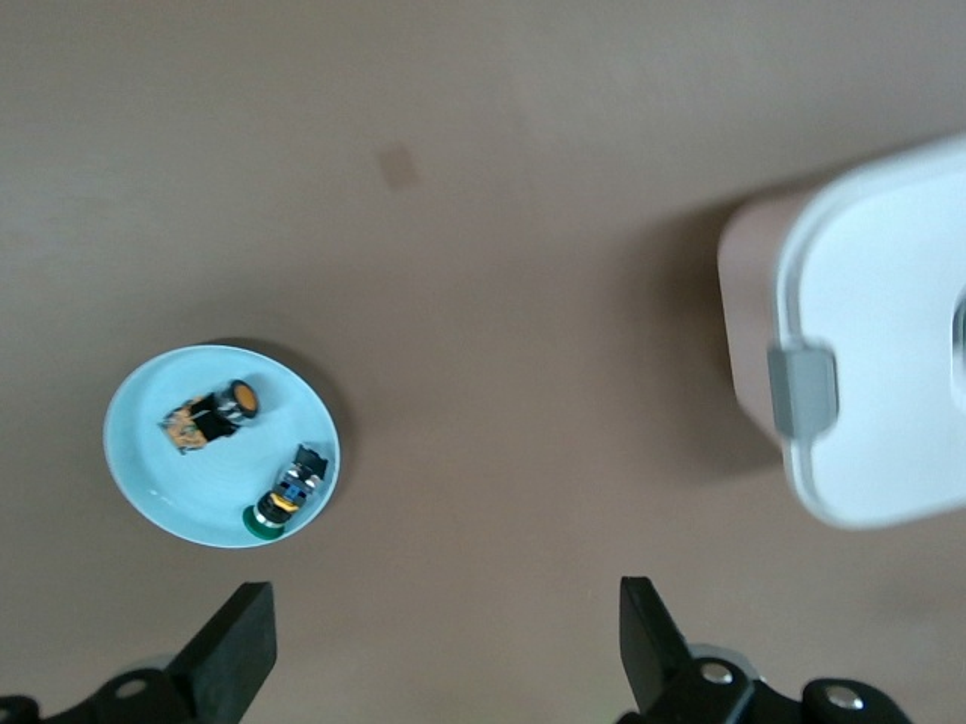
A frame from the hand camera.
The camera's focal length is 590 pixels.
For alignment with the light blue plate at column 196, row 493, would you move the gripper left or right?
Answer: Hmm, left.
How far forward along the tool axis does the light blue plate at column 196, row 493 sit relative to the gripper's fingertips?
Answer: 34.3 centimeters ahead.
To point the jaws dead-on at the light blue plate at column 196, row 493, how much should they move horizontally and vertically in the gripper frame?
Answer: The gripper should go 24.7 centimeters to the left and 7.9 centimeters down.
